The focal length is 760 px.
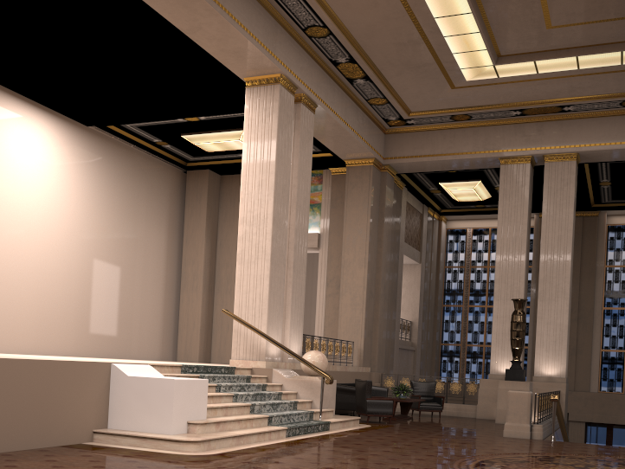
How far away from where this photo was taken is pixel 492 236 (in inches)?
1041

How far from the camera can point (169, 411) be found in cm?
876

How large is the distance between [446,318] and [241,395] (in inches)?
637

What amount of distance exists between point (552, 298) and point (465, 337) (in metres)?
8.08

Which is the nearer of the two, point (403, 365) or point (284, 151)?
point (284, 151)

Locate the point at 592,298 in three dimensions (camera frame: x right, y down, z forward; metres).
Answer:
(8.75, 2.02, 24.33)

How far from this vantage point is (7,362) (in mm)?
7567

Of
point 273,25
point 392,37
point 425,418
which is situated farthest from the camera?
point 425,418

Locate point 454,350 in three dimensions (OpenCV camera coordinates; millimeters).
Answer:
(4867, 3985, 26193)

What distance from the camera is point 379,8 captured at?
46.2 feet

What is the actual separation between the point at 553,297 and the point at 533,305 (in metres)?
6.88

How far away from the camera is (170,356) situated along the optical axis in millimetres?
21065

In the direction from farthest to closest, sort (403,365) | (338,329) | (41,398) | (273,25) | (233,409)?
(403,365)
(338,329)
(273,25)
(233,409)
(41,398)

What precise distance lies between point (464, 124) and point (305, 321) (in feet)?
37.1

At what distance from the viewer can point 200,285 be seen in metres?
21.1

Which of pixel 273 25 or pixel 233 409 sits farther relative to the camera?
pixel 273 25

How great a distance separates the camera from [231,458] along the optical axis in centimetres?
804

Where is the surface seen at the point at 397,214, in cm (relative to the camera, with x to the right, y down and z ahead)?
(238, -54, 2191)

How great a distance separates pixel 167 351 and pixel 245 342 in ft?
25.0

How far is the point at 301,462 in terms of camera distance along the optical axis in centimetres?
801

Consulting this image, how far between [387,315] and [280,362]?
23.3 ft

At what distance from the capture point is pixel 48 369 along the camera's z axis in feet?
26.7

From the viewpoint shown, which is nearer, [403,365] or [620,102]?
[620,102]
